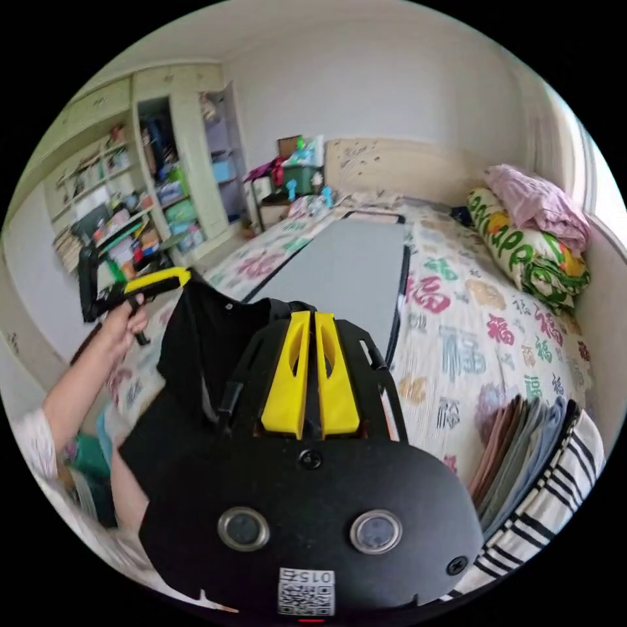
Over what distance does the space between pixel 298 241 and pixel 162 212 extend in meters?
2.492

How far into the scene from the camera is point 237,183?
8.879 feet

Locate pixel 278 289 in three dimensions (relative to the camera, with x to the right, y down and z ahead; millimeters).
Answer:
(-140, -120, 768)

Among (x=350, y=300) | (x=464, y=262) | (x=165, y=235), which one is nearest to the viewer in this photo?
(x=350, y=300)

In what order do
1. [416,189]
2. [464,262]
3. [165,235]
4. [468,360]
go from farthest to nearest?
[165,235] > [416,189] > [464,262] > [468,360]

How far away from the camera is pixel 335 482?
1.51 inches

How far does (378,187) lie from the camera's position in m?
1.834

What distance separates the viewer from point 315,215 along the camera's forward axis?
5.051 ft

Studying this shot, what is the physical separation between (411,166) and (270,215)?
1832mm

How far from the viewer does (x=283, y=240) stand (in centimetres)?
119.3

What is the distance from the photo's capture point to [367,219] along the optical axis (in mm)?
1323

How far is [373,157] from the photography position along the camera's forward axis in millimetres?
1621

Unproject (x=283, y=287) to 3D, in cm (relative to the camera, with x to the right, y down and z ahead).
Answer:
(-11.8, -13.2, 77.5)

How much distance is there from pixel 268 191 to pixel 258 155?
88.8cm

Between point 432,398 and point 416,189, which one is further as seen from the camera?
point 416,189

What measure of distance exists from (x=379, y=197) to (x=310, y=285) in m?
1.610

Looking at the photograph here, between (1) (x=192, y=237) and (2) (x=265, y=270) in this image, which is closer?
(2) (x=265, y=270)

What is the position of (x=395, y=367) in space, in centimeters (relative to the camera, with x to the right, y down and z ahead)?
(23.7, 13.9, 47.7)

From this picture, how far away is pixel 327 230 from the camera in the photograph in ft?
3.938

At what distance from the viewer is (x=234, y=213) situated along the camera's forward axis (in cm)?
308.4

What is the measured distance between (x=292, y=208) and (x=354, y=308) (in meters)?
1.685

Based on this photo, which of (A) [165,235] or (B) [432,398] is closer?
(B) [432,398]

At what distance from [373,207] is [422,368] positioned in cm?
172.6
